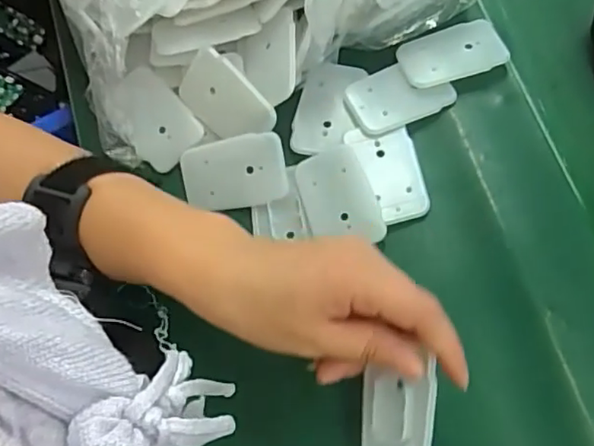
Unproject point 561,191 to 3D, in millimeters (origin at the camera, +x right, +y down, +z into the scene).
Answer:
(168, -20, 346)

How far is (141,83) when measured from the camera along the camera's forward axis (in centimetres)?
40.2

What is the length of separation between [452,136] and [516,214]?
65 millimetres

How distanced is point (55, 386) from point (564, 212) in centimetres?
29.2

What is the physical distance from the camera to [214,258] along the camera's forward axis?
0.275 m

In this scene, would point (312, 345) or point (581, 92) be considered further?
point (581, 92)

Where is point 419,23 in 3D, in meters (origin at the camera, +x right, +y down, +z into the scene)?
(0.081, -0.130, 0.372)

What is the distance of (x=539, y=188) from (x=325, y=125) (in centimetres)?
14.4

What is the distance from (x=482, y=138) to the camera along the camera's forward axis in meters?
0.358

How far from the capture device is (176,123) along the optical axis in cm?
39.7

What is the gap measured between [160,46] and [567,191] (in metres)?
0.279

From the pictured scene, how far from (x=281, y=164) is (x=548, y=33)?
0.665 feet

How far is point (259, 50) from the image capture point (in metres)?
0.387

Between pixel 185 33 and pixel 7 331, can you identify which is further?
pixel 185 33

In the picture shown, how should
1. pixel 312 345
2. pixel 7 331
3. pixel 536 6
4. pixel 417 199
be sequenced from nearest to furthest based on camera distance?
1. pixel 7 331
2. pixel 312 345
3. pixel 417 199
4. pixel 536 6

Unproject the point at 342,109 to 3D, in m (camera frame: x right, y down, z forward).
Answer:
(0.031, -0.074, 0.379)

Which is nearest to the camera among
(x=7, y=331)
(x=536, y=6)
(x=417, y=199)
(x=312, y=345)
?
(x=7, y=331)

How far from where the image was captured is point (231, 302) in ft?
0.881

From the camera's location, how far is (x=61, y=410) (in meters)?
0.206

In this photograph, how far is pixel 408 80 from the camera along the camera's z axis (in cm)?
37.3

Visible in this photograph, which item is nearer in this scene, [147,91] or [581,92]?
[581,92]

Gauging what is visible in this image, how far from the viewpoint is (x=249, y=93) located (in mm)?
372

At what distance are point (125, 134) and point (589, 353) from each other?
320 millimetres
